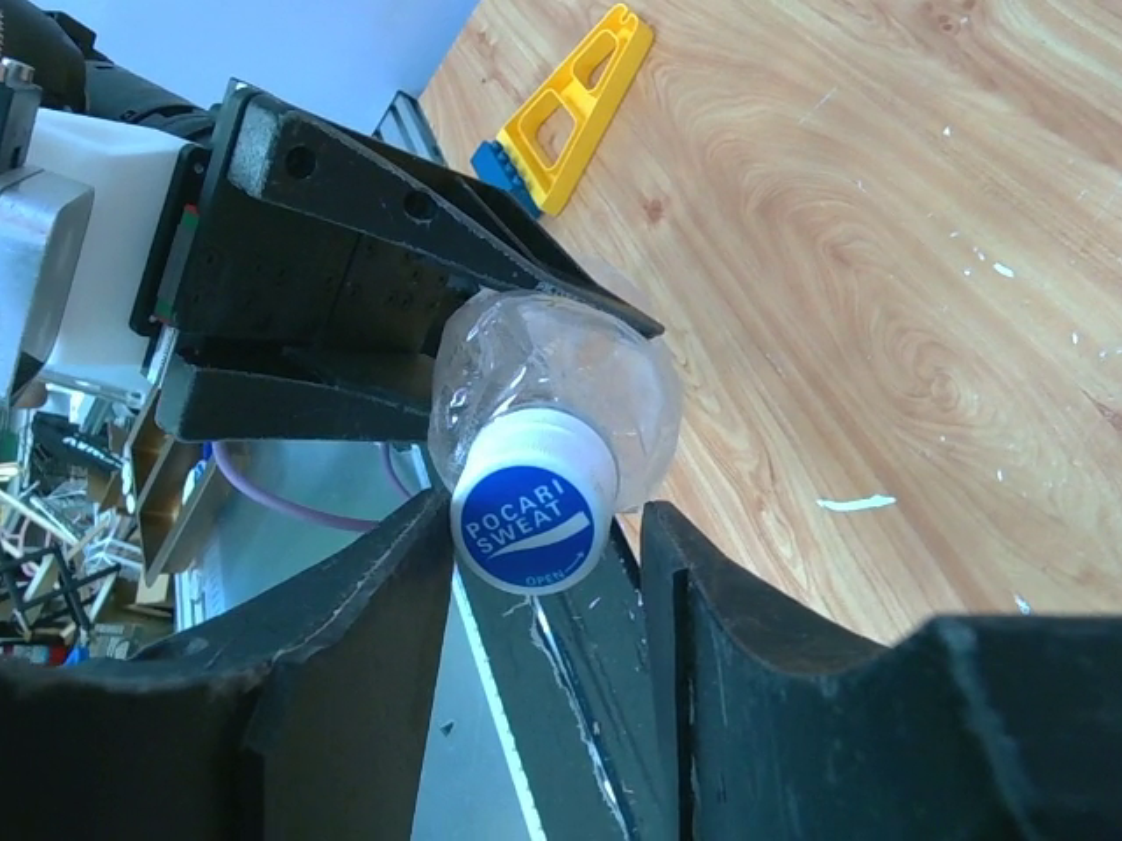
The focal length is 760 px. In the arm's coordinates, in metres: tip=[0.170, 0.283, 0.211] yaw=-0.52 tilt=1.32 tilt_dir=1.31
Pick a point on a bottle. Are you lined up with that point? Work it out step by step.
Bottle: pixel (553, 433)
Where the gripper would land if lowered straight down: (544, 507)
Offset right in the image ≈ 0.010 m
Offset up in the image ≈ 0.011 m
Image right, in the arm's axes = (cos(yaw), sin(yaw)) = (cos(-0.52), sin(-0.52)) = (0.868, -0.497)
Image up, in the arm's axes = (-sin(yaw), cos(yaw)) = (0.497, 0.868)
Move = offset right * image right + offset up * image up = 0.010 * (0.868, -0.497) + 0.011 * (0.497, 0.868) = (0.014, 0.005) m
Target = tip + move = (0.170, 0.283) + (0.014, 0.005) = (0.184, 0.288) m
Distance to move = sqrt(0.014^2 + 0.005^2) = 0.015 m
Lined up (within 0.02 m)? 0.015 < 0.02, so yes
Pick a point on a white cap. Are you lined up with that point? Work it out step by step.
White cap: pixel (537, 480)
Where the gripper would land if lowered straight down: (544, 507)
Offset right in the image ≈ 0.012 m
Offset up in the image ≈ 0.001 m
Image right, in the arm's axes = (cos(yaw), sin(yaw)) = (cos(-0.52), sin(-0.52)) = (0.868, -0.497)
Image up, in the arm's axes = (-sin(yaw), cos(yaw)) = (0.497, 0.868)
Move = offset right * image right + offset up * image up = 0.012 * (0.868, -0.497) + 0.001 * (0.497, 0.868) = (0.011, -0.005) m
Target = tip + move = (0.170, 0.283) + (0.011, -0.005) = (0.181, 0.278) m
Distance to move = sqrt(0.011^2 + (-0.005)^2) = 0.012 m
Lined up (within 0.02 m)? 0.012 < 0.02, so yes
